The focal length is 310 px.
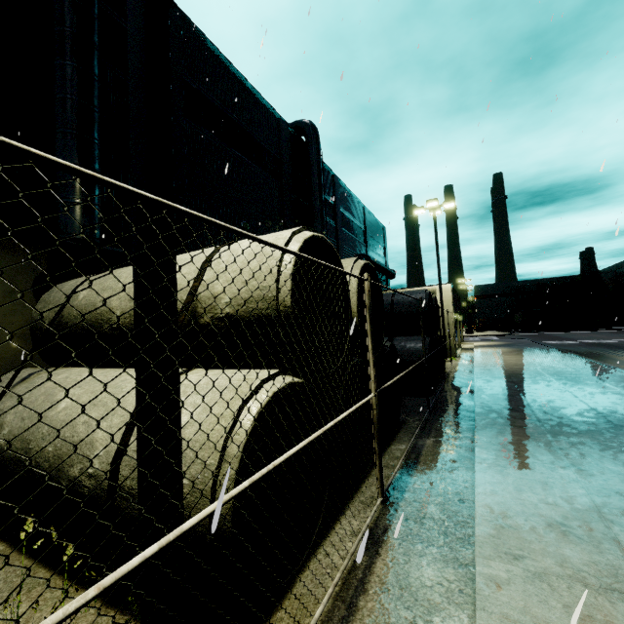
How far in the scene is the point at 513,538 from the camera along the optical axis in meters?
3.17

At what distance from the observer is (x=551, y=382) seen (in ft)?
34.9

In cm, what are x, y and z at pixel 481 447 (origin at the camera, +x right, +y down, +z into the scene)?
(299, 239, 552)

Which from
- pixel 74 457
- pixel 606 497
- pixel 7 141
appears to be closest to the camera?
pixel 7 141

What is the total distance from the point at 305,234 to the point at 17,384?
4922 millimetres

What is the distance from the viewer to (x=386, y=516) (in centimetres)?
393

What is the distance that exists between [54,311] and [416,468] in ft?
22.2

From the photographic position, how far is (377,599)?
8.98ft

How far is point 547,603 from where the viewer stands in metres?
2.43

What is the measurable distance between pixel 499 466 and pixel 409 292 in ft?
25.9

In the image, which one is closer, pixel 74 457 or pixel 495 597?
pixel 495 597

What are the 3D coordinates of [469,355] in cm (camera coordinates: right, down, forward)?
(1155, 318, 2289)

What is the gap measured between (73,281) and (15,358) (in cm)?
310

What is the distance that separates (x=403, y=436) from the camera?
671cm

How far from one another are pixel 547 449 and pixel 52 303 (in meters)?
8.96

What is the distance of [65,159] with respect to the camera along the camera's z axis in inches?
283

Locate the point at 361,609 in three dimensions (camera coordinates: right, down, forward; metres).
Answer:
(0.42, 2.52, 2.64)

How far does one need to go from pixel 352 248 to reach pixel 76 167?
28493mm

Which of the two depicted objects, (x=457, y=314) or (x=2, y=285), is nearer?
(x=2, y=285)

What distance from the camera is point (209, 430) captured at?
8.51 ft

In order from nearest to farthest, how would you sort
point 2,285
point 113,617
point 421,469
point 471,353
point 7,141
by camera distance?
point 7,141 < point 113,617 < point 421,469 < point 2,285 < point 471,353

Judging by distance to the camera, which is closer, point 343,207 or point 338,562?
point 338,562

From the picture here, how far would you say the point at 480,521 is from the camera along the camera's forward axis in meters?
3.47
